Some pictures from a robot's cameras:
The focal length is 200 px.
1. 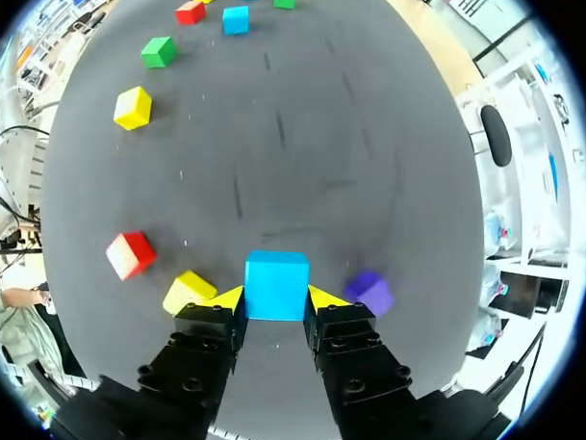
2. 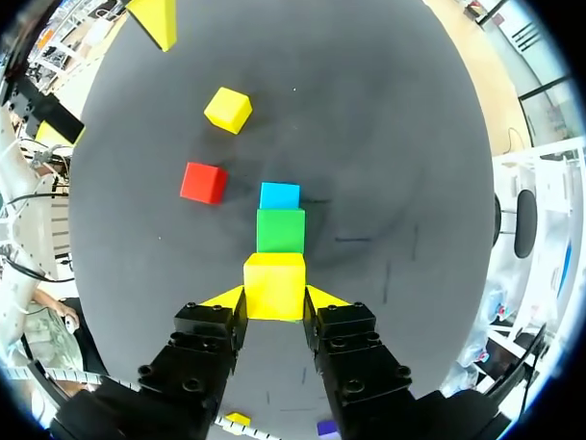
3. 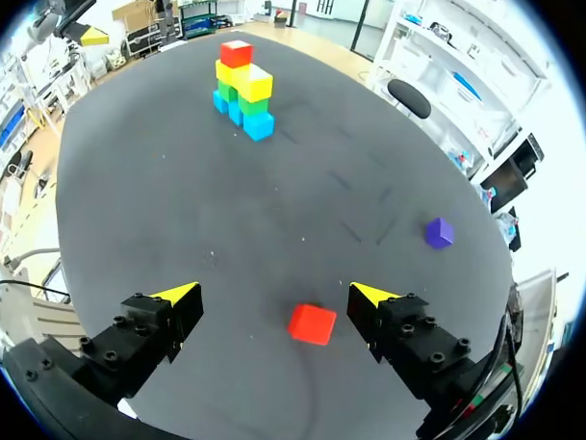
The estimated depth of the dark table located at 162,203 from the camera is 198 millimeters.
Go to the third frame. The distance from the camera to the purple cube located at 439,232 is 212 millimeters.
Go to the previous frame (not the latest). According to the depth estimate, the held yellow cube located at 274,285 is 97 millimeters from the camera.
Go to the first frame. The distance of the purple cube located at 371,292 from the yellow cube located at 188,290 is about 140 millimeters.
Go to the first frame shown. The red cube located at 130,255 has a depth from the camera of 121 millimeters.
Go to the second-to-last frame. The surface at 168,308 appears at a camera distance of 187 millimeters.
